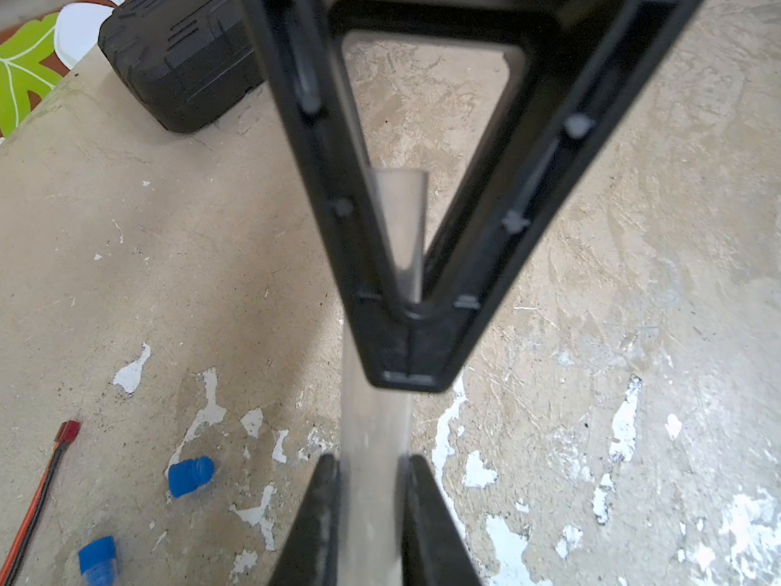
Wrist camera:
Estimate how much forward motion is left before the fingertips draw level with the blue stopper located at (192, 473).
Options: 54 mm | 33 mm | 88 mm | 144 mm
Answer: 88 mm
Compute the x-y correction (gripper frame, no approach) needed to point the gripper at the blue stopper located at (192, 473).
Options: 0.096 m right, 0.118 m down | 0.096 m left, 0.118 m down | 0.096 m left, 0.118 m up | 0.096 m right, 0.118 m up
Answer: 0.096 m left, 0.118 m down
